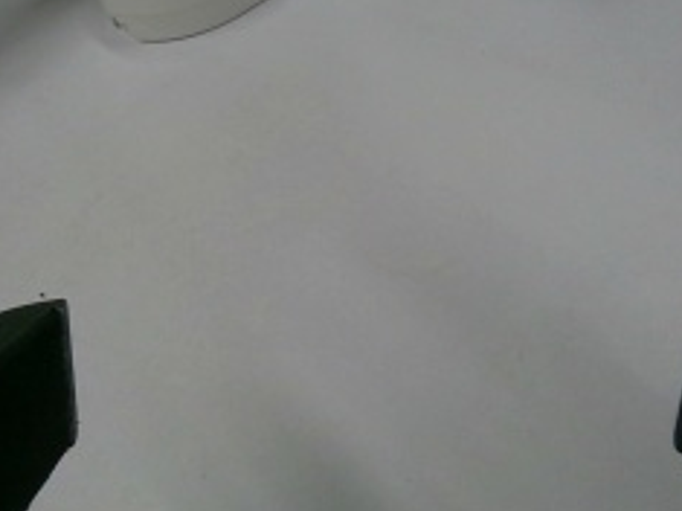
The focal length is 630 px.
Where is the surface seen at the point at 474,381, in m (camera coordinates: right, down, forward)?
(0.035, 0.034, 0.170)

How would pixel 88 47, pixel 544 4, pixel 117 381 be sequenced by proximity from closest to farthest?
1. pixel 117 381
2. pixel 544 4
3. pixel 88 47

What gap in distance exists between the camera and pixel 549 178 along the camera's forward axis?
0.210m

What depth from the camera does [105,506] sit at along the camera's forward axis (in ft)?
0.550

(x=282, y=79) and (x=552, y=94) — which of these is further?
(x=282, y=79)

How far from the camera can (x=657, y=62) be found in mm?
236

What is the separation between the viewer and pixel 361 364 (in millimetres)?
180

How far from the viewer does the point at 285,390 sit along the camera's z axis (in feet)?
0.589

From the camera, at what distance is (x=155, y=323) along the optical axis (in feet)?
0.675

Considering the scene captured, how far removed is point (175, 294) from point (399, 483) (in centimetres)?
10.0

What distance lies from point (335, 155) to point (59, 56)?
20.2 cm

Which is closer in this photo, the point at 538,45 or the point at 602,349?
the point at 602,349

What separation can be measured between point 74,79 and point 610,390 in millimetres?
293

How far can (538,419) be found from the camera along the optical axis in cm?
15.9

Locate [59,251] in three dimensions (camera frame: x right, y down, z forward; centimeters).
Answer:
(-11.0, -0.2, 24.0)

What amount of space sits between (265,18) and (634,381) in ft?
0.809

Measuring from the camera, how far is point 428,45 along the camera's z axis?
0.903ft

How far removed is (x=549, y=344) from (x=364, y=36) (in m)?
0.177

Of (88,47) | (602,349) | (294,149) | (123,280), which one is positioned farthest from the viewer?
(88,47)

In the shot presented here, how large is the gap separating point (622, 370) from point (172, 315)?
0.135 m

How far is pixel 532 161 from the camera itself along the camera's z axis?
217 mm

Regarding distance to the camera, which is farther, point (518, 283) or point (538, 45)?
point (538, 45)

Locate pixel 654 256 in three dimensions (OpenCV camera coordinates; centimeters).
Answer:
(8.8, 0.1, 18.3)
